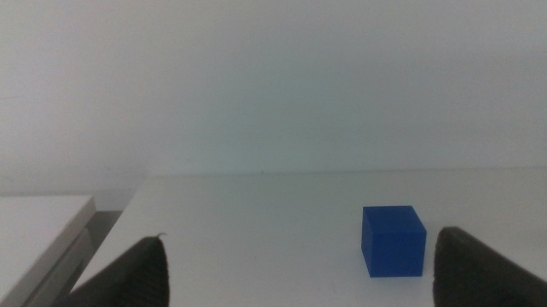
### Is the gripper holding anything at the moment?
No, there is nothing held between its dark fingers.

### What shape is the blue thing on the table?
It looks like a cube with flat faces and straight edges.

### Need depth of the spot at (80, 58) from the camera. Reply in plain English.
The spot at (80, 58) appears at a camera distance of 60 cm.

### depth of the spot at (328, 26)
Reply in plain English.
The spot at (328, 26) has a depth from the camera of 58 cm.

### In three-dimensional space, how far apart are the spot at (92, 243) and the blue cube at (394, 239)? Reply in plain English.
The direct distance between the spot at (92, 243) and the blue cube at (394, 239) works out to 40 cm.

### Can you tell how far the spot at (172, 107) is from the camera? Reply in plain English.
Measured from the camera, the spot at (172, 107) is 63 cm away.

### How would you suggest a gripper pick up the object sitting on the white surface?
Line the fingers up with two opposite flat sides, then close them gently and lift straight up.

